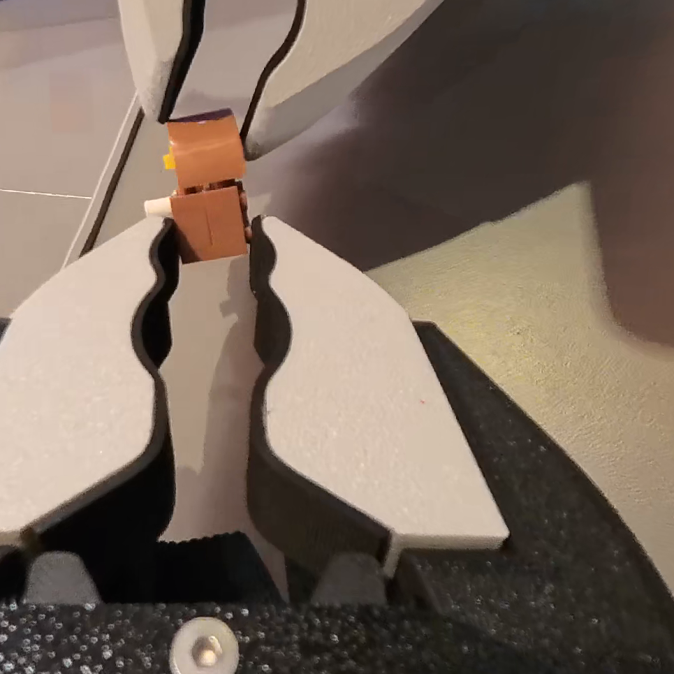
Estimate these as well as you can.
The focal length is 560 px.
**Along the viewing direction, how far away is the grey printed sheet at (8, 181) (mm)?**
216 millimeters

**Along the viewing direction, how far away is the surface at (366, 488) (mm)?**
72 millimeters

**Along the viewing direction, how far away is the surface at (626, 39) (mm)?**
173 millimeters

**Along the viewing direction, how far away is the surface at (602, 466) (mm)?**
146 millimeters

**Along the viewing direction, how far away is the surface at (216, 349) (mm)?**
175 millimeters

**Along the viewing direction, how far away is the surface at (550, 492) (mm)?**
77 millimeters

